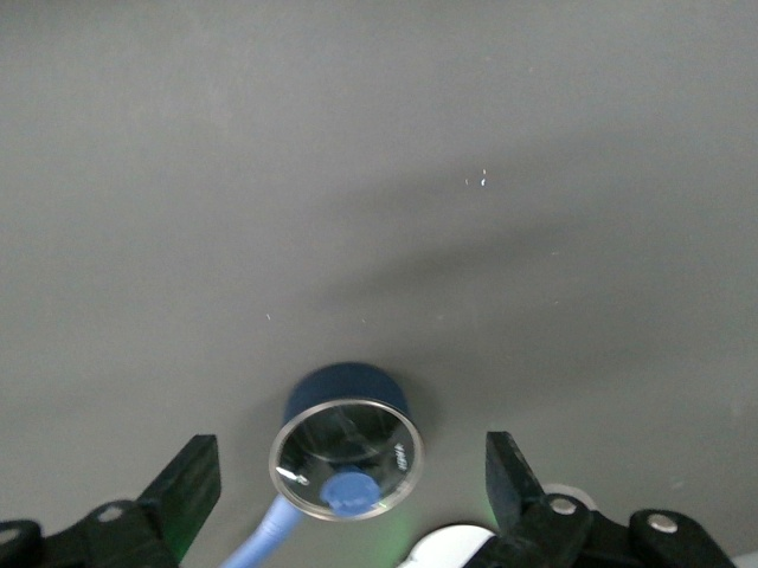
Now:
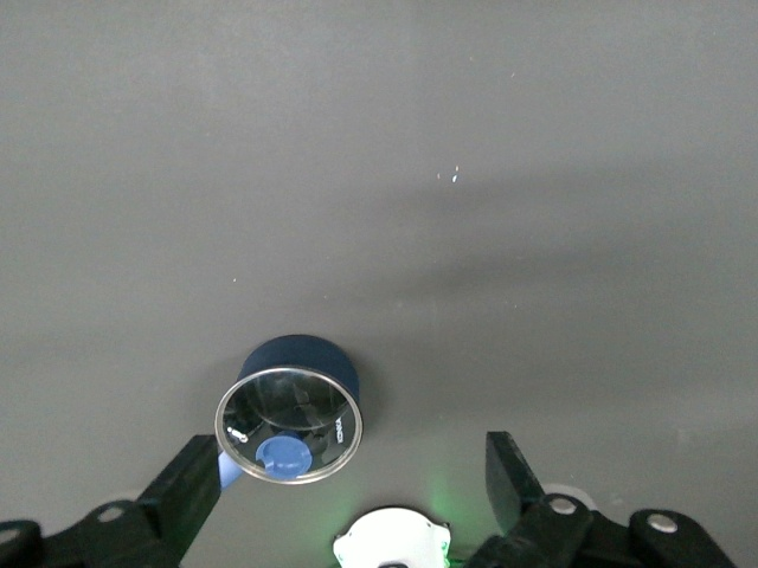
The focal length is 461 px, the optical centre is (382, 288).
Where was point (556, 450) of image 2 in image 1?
[611, 441]
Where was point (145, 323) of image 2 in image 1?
[179, 374]
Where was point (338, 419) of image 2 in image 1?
[396, 445]
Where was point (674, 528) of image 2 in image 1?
on the gripper
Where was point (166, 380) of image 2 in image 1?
[207, 430]
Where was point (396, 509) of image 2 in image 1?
[460, 526]
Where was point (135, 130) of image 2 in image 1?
[150, 176]
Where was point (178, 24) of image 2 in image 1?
[185, 61]
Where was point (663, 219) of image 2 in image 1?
[694, 194]
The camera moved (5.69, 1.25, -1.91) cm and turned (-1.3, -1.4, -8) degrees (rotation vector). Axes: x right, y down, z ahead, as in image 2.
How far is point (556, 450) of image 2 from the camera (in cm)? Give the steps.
Match in image 1: (611, 441)
Lens distortion: small
With the camera's turn undone = (611, 441) rotated by (1.3, 1.4, 8) degrees = (600, 462)
Parallax in x = 600 − 556 = 44 px
Pixels from centre = 600 − 382 = 218 px
Depth = (focal length × move right − pixels from centre × move ahead) ÷ parallax = (461 × 5.69 − 218 × (-1.91)) ÷ 44 = (2623.09 − (-416.38)) ÷ 44 = 3039.47 ÷ 44 = 69.1 cm
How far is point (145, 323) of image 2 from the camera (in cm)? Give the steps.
Match in image 1: (179, 374)
Lens distortion: small
With the camera's turn undone = (179, 374) rotated by (1.3, 1.4, 8) degrees = (184, 335)
Parallax in x = 184 − 145 = 39 px
Pixels from centre = 184 − 382 = -198 px
Depth = (focal length × move right − pixels from centre × move ahead) ÷ parallax = (461 × 5.69 − (-198) × (-1.91)) ÷ 39 = (2623.09 − 378.18) ÷ 39 = 2244.91 ÷ 39 = 57.6 cm
